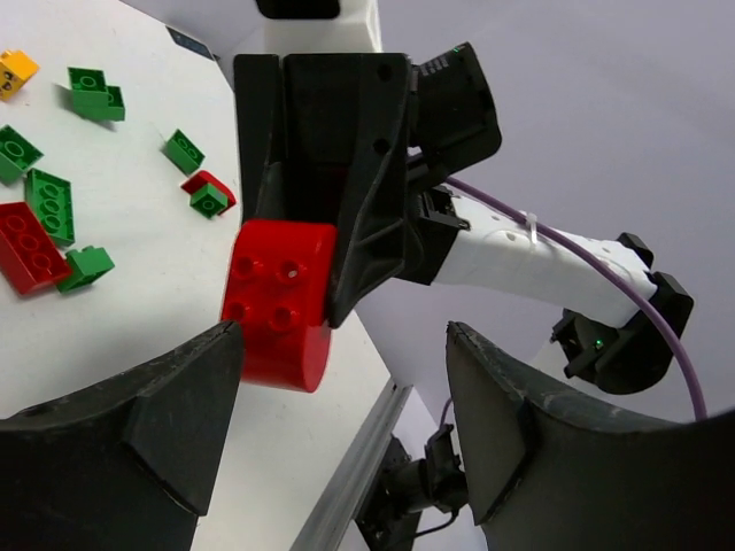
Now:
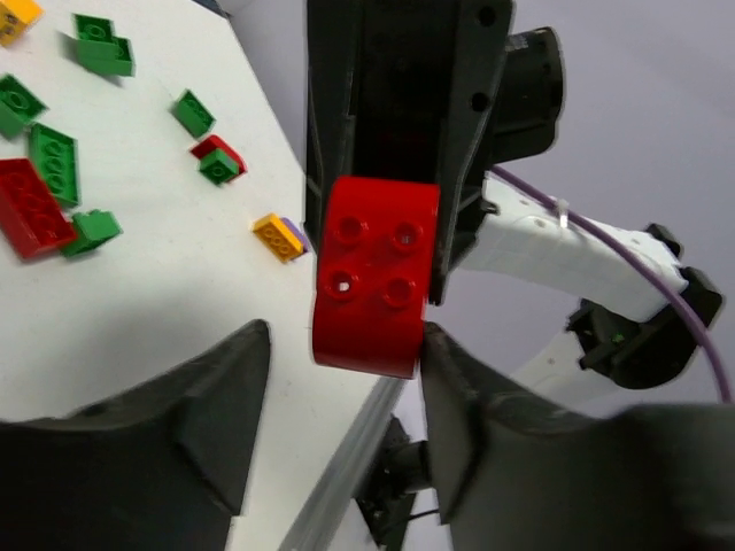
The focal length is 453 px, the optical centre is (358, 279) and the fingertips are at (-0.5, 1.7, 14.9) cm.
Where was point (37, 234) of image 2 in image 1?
[33, 272]
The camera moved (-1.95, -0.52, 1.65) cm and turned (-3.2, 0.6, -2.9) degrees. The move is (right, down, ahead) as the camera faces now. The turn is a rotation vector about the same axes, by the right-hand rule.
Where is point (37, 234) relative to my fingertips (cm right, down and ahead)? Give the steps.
Same point in image 1: (33, 272)
Lens distortion: small
With the camera's turn undone = (33, 272) rotated by (3.2, -0.6, 2.9) degrees = (26, 230)
Shift in x = 26 - 37 = -11 px
Pixels from centre = 26 - 358 = -332 px
Depth = (focal length * move right - pixels from centre * move ahead) / shift = (453 * (-1.95) - (-332) * 1.65) / (-11) = (-883.35 - (-547.8)) / (-11) = -335.55 / (-11) = 30.5 cm
Right of the camera ≈ -22.0 cm
Down from the camera ≈ -3.1 cm
Offset = (right, down, depth) - fingertips = (-22.0, -3.1, 30.5) - (-0.5, 1.7, 14.9) = (-21.5, -4.8, 15.6) cm
Between the fingers? no
